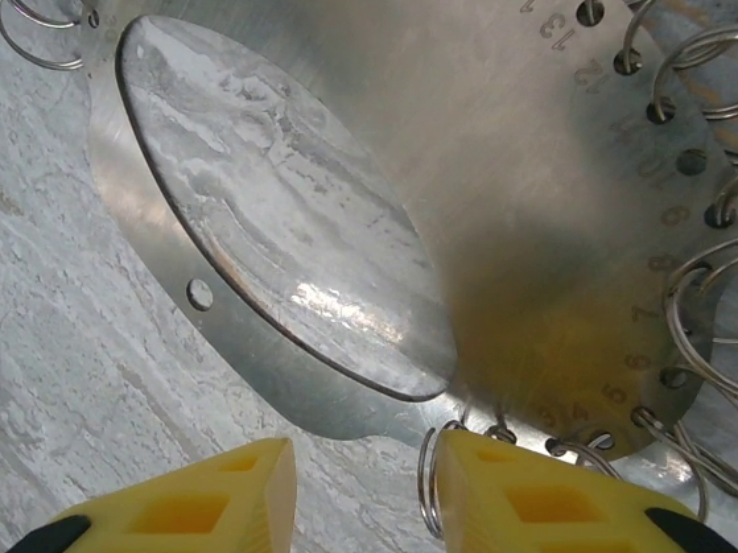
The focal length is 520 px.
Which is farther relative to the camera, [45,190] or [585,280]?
[45,190]

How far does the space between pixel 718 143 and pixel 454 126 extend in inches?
1.73

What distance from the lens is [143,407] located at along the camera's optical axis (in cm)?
15.9

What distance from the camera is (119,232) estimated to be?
14.4 cm

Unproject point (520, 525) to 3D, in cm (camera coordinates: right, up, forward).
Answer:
(1.8, -3.0, 6.2)

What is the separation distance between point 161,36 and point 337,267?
71 mm

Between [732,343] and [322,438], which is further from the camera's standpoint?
[322,438]

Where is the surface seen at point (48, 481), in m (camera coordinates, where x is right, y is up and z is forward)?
(-0.121, -0.077, 0.192)

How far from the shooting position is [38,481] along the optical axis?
7.66 inches

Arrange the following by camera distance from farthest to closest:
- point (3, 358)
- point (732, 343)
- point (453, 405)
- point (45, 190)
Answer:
point (3, 358) > point (45, 190) > point (453, 405) > point (732, 343)

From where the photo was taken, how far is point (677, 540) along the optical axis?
58 millimetres

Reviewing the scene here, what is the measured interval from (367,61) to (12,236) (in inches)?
5.35

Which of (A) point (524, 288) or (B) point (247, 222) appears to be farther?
(B) point (247, 222)

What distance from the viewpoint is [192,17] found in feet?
0.385

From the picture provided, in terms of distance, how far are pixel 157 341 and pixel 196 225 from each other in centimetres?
4.0

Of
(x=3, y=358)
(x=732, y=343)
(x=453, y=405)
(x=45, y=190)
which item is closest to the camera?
(x=732, y=343)

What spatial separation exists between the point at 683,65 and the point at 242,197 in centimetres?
9.3

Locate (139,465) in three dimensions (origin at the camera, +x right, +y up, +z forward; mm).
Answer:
(-75, -61, 167)

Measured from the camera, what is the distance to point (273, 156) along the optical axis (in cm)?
11.8

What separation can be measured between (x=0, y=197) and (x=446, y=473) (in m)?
0.164

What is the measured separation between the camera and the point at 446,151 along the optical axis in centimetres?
10.1

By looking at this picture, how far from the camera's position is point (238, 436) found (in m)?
0.145

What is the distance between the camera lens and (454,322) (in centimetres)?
10.9
